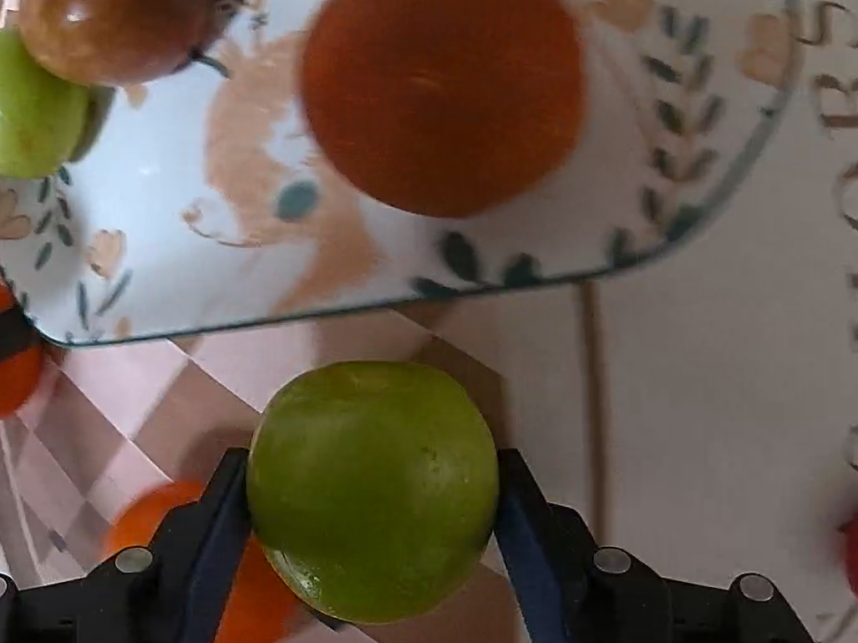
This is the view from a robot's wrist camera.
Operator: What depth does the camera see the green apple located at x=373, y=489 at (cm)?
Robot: approximately 8.8cm
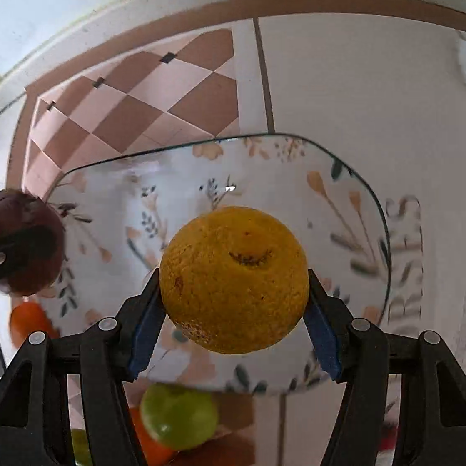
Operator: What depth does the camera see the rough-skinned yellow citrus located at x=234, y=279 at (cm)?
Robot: approximately 7.7cm
